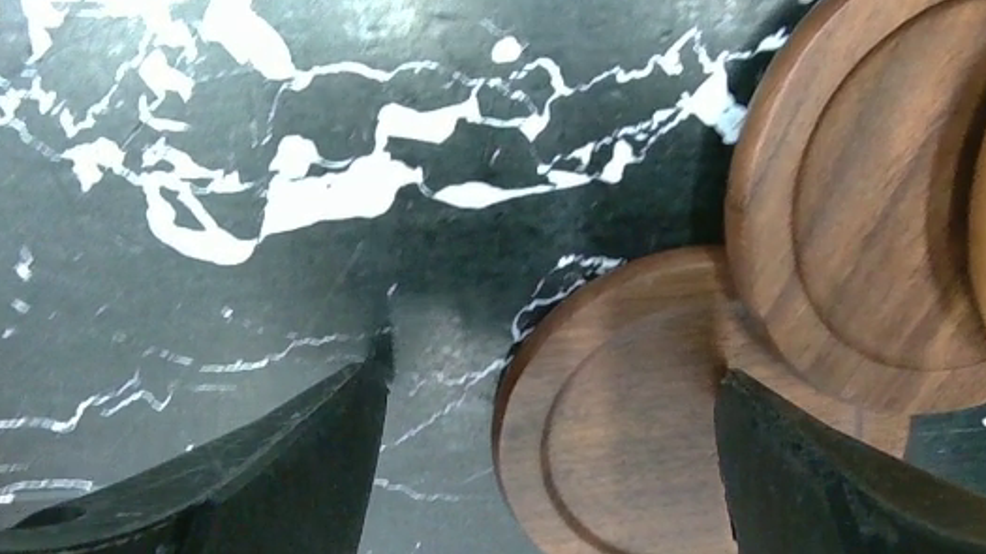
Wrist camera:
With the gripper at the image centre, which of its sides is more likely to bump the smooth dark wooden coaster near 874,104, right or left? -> right
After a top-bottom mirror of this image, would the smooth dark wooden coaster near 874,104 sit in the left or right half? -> right
